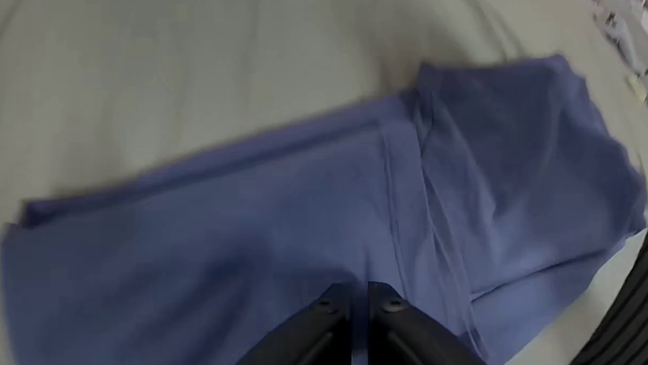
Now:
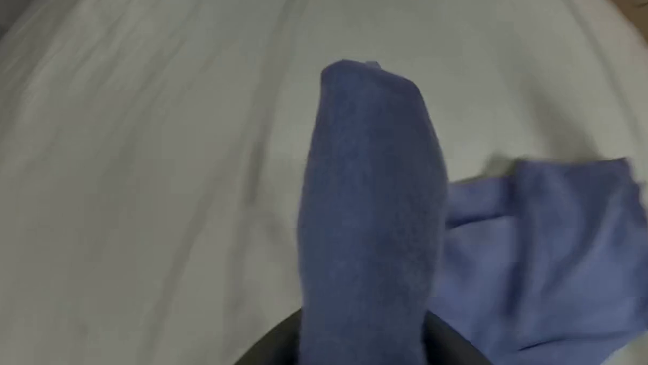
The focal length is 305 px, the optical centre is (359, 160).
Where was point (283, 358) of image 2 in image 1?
on the gripper
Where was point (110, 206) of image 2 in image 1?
out of view
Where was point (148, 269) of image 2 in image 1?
out of view
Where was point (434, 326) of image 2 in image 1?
on the gripper
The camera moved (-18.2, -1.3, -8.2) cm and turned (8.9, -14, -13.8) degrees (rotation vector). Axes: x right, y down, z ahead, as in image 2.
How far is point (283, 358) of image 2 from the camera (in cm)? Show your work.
Match in image 1: it moves with the camera, so can't triangulate
Estimated depth ≈ 6.6 cm
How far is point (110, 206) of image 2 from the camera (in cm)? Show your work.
Match in image 1: out of view, so can't triangulate
Estimated depth ≈ 17.5 cm
